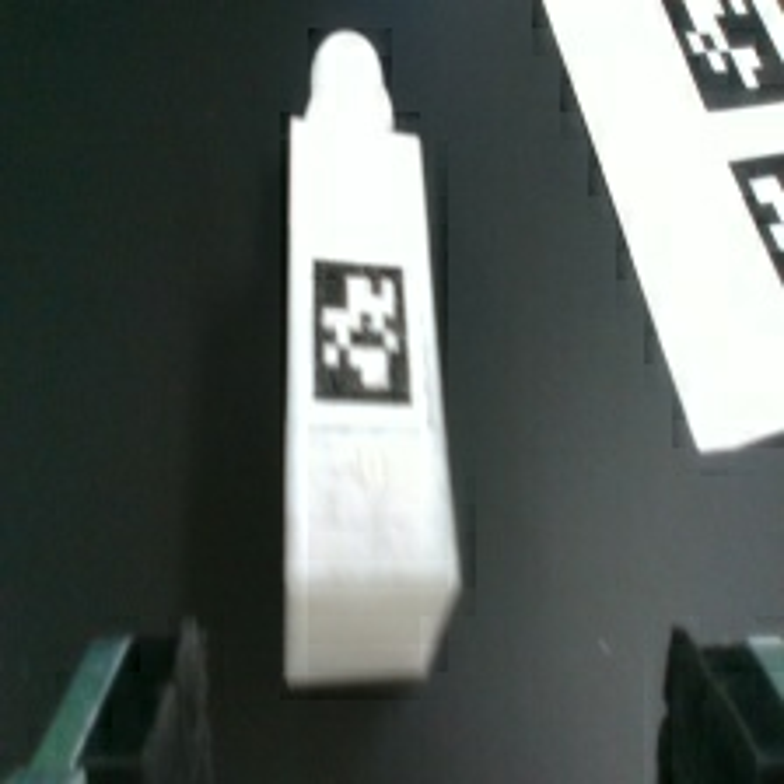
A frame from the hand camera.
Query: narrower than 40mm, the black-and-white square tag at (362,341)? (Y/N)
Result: Y
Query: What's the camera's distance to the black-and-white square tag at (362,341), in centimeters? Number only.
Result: 11.1
